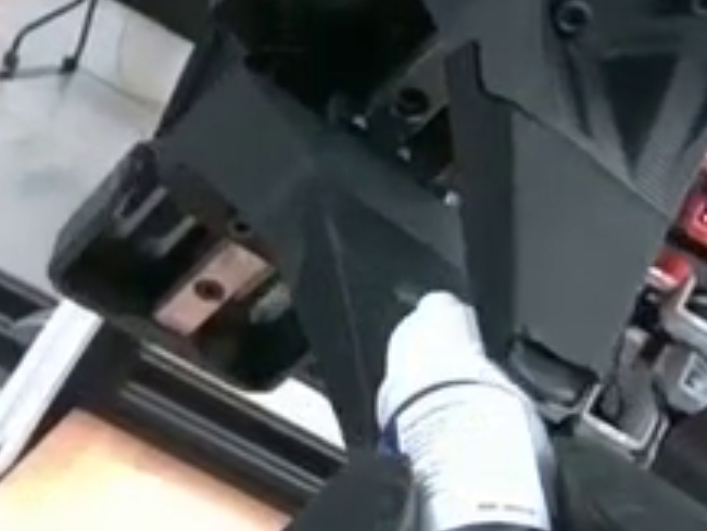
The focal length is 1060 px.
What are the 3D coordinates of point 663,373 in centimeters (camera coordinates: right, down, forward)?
(62.3, 21.7, 210.4)

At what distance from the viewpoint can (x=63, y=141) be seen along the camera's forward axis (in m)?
3.776

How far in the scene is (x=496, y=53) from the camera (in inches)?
5.22

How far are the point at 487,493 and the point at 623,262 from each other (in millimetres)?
46

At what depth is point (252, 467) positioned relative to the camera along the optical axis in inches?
23.06

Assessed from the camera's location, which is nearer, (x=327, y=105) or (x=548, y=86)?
(x=548, y=86)

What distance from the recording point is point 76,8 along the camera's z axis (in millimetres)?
4548

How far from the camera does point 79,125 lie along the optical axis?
4.027 meters

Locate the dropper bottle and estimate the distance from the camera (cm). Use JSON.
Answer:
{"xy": [464, 473], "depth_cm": 9.9}

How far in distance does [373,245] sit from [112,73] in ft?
15.314

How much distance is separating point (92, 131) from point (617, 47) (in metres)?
4.080

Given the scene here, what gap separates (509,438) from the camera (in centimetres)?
10.5

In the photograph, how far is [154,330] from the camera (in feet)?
0.717

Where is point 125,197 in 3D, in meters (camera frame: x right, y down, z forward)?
(-0.043, -0.013, 0.203)

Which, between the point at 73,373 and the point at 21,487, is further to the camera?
the point at 73,373

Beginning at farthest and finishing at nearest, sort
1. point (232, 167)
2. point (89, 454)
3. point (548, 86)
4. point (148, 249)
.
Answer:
point (89, 454) > point (148, 249) > point (232, 167) > point (548, 86)

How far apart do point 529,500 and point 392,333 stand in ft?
0.132

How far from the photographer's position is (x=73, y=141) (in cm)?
383.5
